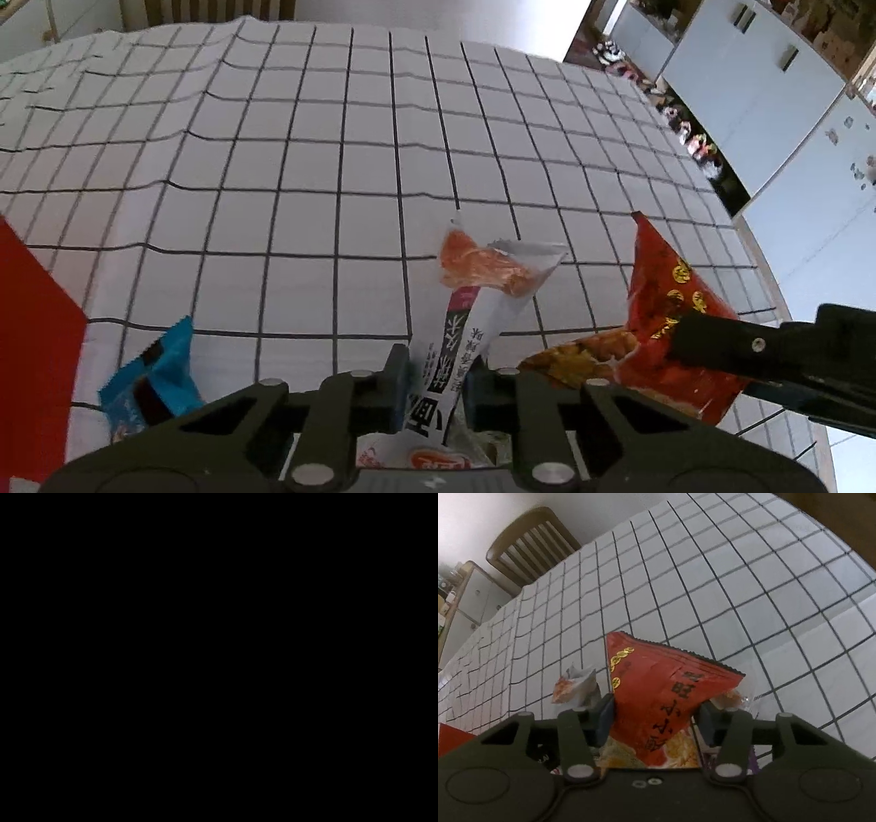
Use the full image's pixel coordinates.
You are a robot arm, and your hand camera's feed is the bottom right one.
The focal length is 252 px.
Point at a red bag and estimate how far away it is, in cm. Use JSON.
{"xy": [660, 690], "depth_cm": 11.4}
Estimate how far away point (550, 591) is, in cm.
42.7
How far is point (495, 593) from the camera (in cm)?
103.6
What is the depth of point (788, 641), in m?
0.20
